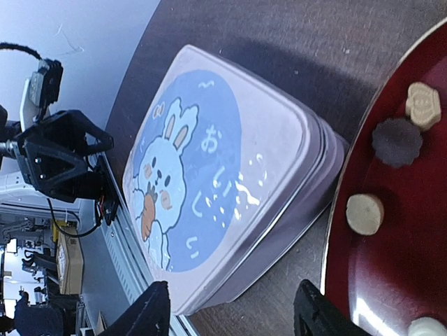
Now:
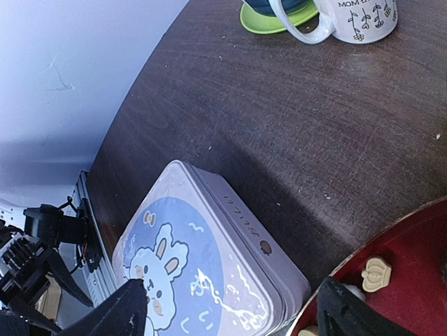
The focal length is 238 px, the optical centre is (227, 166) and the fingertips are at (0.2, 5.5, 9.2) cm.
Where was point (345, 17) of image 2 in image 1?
out of view
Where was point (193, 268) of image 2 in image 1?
[204, 124]
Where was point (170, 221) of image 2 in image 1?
[178, 95]
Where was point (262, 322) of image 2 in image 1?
[295, 143]
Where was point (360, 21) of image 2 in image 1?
out of view
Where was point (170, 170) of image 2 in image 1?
[179, 57]
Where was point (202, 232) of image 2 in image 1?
[212, 85]
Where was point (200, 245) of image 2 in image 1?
[212, 97]
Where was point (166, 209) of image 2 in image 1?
[175, 88]
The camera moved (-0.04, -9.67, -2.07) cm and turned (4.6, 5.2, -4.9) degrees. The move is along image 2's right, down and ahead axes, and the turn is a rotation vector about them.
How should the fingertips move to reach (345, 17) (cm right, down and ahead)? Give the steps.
Same point in image 1: out of view, so can't triangulate
Estimated depth ≈ 17.1 cm
Right of the camera ≈ 11.0 cm
Down from the camera ≈ -13.8 cm
Offset = (right, down, depth) − fingertips = (11.0, -13.8, 17.1) − (0.2, 5.5, 9.2) = (10.8, -19.3, 7.9) cm
Between the fingers? no
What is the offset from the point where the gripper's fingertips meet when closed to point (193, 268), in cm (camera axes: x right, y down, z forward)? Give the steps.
Same point in image 1: (204, 124)
Lens distortion: small
Without the rotation = (204, 124) rotated by (-4.6, -5.2, 4.9) degrees = (185, 140)
Disparity in y = 140 − 268 = -128 px
Pixels from centre = 140 − 166 = -26 px
Depth = (focal length × move down − pixels from centre × move ahead) / disparity = (238 × (-9.67) − (-26) × (-2.07)) / (-128) = (-2301.46 − 53.82) / (-128) = -2355.28 / (-128) = 18.4 cm
Right of the camera ≈ -2.8 cm
Down from the camera ≈ 8.5 cm
Offset = (right, down, depth) − fingertips = (-2.8, 8.5, 18.4) − (0.2, 5.5, 9.2) = (-3.0, 3.0, 9.2) cm
Between the fingers? no
